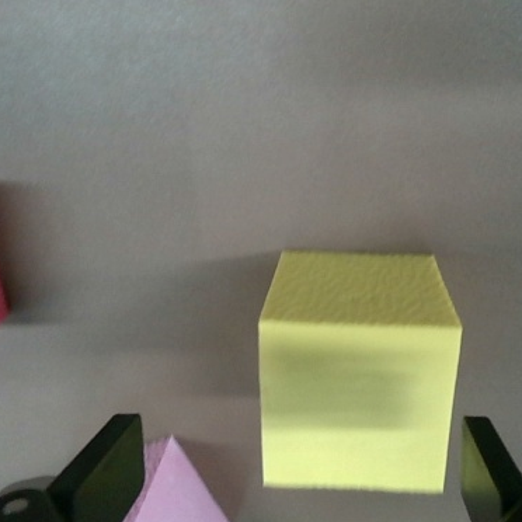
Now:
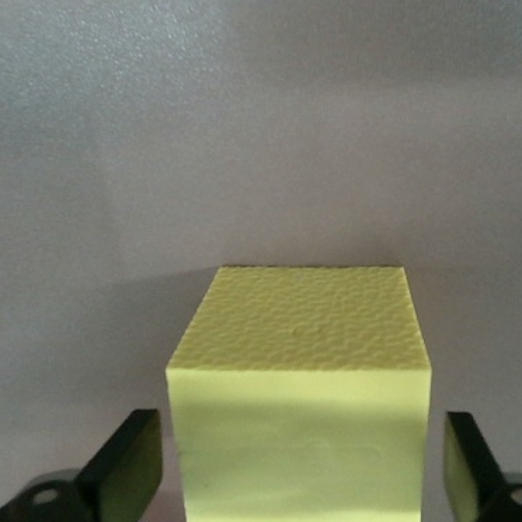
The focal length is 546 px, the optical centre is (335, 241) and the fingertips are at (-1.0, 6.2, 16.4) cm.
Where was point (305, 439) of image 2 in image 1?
[361, 380]
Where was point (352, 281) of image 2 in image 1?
[393, 264]
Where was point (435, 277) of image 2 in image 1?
[459, 264]
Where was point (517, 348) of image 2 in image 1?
out of view
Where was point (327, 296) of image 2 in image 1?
[375, 274]
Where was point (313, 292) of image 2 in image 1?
[363, 271]
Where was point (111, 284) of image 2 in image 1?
[191, 262]
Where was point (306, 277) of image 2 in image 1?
[355, 259]
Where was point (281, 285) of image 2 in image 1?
[336, 265]
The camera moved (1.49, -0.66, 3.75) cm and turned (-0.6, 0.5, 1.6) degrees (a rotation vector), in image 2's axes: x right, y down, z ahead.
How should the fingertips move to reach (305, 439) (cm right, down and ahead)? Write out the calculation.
In image 1: (361, 380)
Lens distortion: small
With the camera's turn undone = (361, 380) rotated by (0.6, -0.5, -1.6) degrees = (360, 373)
Shift in y = 373 - 439 = -66 px
Pixels from centre = 373 - 241 = 132 px
Depth = (focal length * move down - pixels from centre * move ahead) / shift = (546 * (-0.66) - 132 * 3.75) / (-66) = (-360.36 - 495) / (-66) = -855.36 / (-66) = 13.0 cm
Right of the camera = (x - centre x) * depth / focal length = (305 - 335) * 13.0 / 546 = -0.7 cm
Down from the camera = (y - centre y) * depth / focal length = (439 - 241) * 13.0 / 546 = 4.7 cm
From the fingertips = (right, down, depth) - fingertips = (-0.7, 4.7, 13.0) - (-1.0, 6.2, 16.4) = (0.3, -1.5, -3.4) cm
Between the fingers? maybe
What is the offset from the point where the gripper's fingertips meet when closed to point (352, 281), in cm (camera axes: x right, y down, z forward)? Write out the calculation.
In image 1: (393, 264)
Lens distortion: small
With the camera's turn undone = (393, 264) rotated by (0.6, -0.5, -1.6) degrees = (389, 257)
Shift in x = 389 - 352 = 37 px
Pixels from centre = 389 - 335 = 54 px
Depth = (focal length * move right - pixels from centre * move ahead) / shift = (546 * 1.49 - 54 * 3.75) / 37 = (813.54 - 202.5) / 37 = 611.04 / 37 = 16.5 cm
Right of the camera = (x - centre x) * depth / focal length = (352 - 335) * 16.5 / 546 = 0.5 cm
Down from the camera = (y - centre y) * depth / focal length = (281 - 241) * 16.5 / 546 = 1.2 cm
From the fingertips = (right, down, depth) - fingertips = (0.5, 1.2, 16.5) - (-1.0, 6.2, 16.4) = (1.5, -5.0, 0.1) cm
Between the fingers? no
